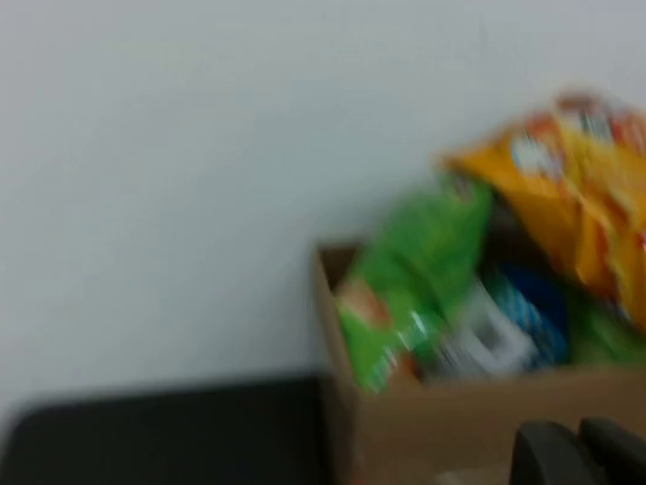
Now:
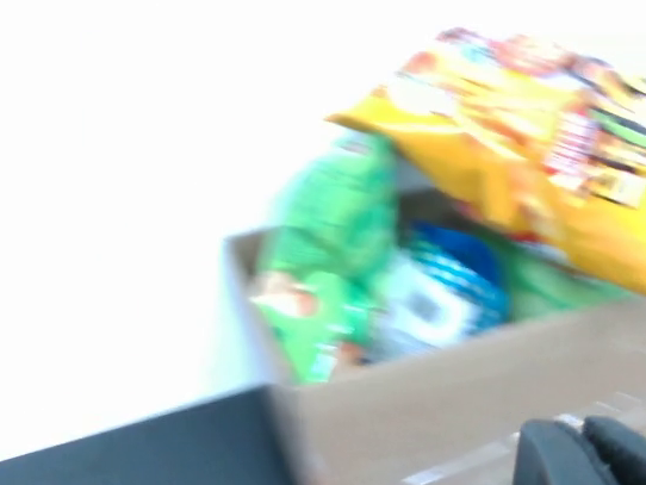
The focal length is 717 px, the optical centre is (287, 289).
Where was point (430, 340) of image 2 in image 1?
[488, 367]
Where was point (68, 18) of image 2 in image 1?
[210, 26]
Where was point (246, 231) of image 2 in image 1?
[334, 238]
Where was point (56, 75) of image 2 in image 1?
[190, 75]
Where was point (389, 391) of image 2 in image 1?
[447, 411]
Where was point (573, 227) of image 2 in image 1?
[645, 292]
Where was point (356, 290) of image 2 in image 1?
[431, 313]
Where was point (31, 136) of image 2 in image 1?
[158, 125]
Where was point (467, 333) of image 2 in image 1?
[524, 367]
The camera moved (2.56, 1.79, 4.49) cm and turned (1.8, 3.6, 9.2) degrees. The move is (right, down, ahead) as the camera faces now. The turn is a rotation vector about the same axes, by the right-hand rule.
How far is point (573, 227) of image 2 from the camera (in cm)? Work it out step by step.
Same point in image 1: (645, 292)
Lens distortion: small
With the camera's turn undone = (645, 292) rotated by (-1.8, -3.6, -9.2) degrees = (588, 262)
Shift in y = 262 - 227 = 35 px
Pixels from centre = 262 - 289 = -27 px
Depth = (focal length × move down - pixels from centre × move ahead) / shift = (717 × 1.79 - (-27) × 4.49) / 35 = (1283.43 - (-121.23)) / 35 = 1404.66 / 35 = 40.1 cm
